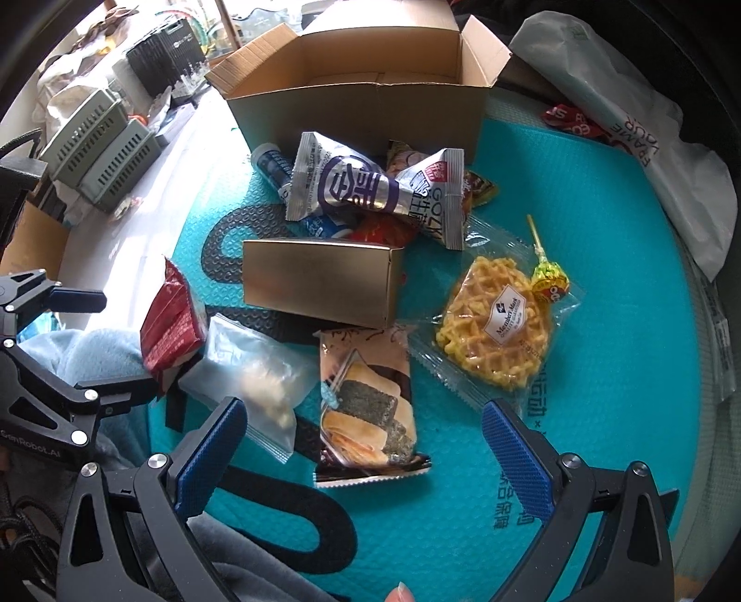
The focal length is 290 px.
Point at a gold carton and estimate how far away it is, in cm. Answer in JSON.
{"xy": [320, 283], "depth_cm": 15.6}
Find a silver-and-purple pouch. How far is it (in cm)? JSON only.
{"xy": [366, 190], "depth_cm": 15.6}
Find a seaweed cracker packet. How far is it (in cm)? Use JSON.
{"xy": [366, 403], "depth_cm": 15.7}
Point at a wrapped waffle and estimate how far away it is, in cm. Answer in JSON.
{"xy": [496, 329], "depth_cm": 15.2}
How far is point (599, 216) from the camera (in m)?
0.204
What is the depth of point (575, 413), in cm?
15.7
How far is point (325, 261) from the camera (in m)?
0.151
